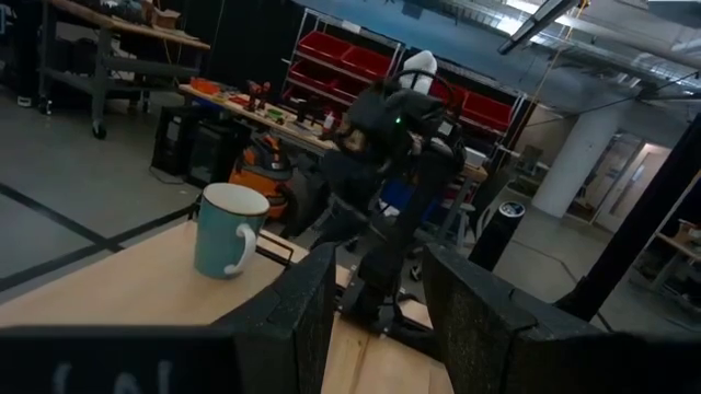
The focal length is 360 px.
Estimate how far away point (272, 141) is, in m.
2.735
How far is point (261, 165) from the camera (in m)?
2.626
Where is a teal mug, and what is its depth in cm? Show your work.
Location: (234, 207)
Edge pixels: (220, 278), (239, 185)
Size in pixels = √((239 - 220)² + (278 - 185)²) = 95 px
Actual size ≈ 13.9 cm
Distance = focal length · actual size / size in pixels = 360 · 13.9 / 95 = 52.7 cm
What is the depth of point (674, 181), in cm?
55.8
